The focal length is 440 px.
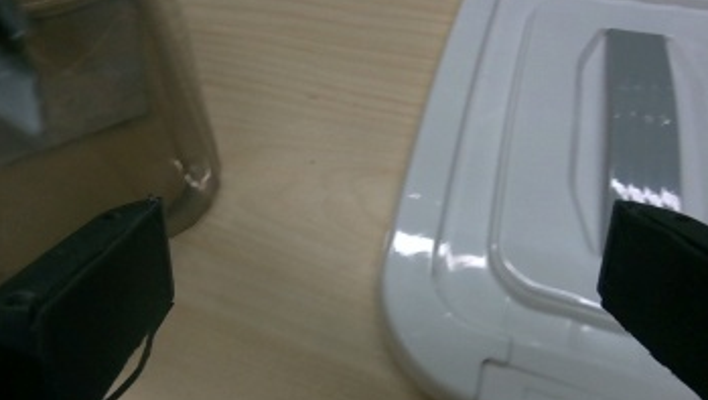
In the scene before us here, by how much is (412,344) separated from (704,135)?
0.515 ft

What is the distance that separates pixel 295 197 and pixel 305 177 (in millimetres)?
11

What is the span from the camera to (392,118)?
205 millimetres

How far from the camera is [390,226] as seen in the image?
0.578 ft

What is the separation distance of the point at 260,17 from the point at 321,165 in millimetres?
114

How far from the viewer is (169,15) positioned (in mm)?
252

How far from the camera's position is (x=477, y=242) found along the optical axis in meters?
0.17

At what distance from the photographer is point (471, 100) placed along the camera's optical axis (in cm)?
20.7

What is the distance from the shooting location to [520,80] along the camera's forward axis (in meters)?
0.21

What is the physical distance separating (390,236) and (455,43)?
111 mm

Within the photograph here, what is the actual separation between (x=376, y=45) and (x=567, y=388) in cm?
17.6

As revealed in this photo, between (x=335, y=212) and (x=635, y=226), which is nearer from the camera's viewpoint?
(x=635, y=226)

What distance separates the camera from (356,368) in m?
0.15

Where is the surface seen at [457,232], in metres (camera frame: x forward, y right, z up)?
(0.174, 0.040, -0.013)

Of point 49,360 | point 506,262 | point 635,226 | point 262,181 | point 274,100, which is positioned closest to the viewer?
point 49,360

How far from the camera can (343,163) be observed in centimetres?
19.4

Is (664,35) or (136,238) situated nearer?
(136,238)

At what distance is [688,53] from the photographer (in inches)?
8.49

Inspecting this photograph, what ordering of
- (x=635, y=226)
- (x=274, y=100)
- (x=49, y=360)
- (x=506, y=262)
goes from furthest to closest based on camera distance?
(x=274, y=100) > (x=506, y=262) > (x=635, y=226) > (x=49, y=360)

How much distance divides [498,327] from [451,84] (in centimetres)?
11.3

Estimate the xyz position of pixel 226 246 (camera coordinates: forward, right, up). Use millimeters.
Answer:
(176, -51, -18)

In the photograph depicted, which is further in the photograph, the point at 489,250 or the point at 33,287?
the point at 489,250

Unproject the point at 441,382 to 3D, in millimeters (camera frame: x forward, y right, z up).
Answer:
(147, 28, -60)
